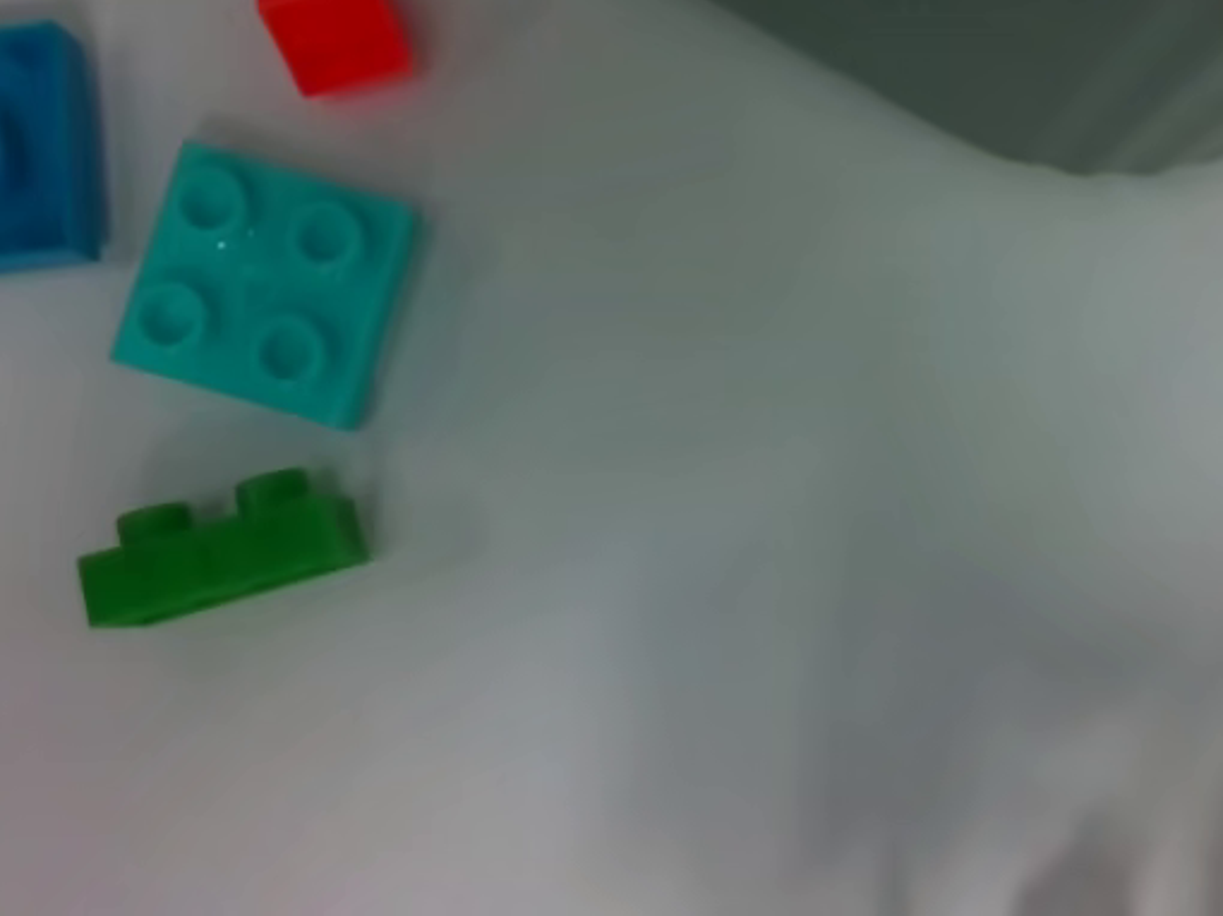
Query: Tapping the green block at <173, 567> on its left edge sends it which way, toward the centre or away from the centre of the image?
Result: Toward the centre
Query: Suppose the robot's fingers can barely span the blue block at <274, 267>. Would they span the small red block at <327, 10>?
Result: Yes
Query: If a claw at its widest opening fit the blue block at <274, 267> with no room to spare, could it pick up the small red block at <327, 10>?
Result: Yes
